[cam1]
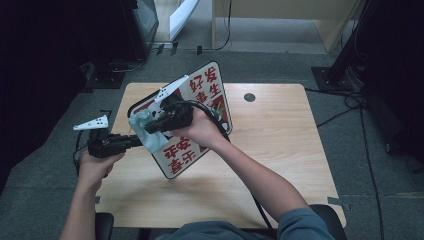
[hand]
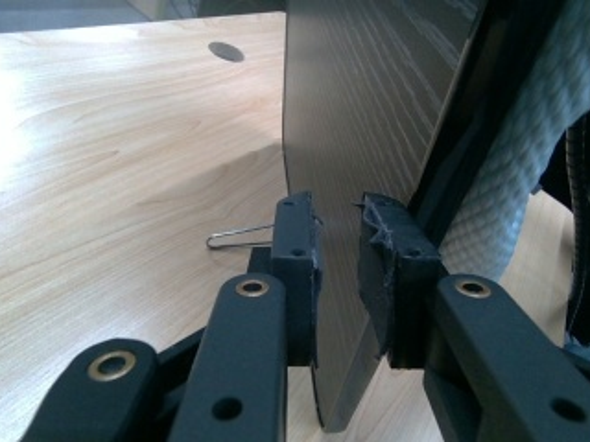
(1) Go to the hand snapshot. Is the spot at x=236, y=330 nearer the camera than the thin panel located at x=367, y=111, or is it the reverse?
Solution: The spot at x=236, y=330 is closest.
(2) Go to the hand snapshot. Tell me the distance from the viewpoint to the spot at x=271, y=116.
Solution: 464 millimetres or so.
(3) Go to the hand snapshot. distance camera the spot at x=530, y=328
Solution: Approximately 61 millimetres.
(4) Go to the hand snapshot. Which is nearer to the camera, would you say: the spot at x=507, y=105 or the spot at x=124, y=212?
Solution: The spot at x=507, y=105 is nearer.
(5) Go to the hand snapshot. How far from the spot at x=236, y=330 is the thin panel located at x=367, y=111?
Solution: It's about 110 millimetres.
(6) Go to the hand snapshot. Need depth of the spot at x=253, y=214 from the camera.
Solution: It's 346 millimetres away.
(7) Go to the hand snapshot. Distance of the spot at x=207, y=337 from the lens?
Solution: 61 millimetres or so.
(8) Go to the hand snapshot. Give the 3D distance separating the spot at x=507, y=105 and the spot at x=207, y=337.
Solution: That's roughly 68 millimetres.
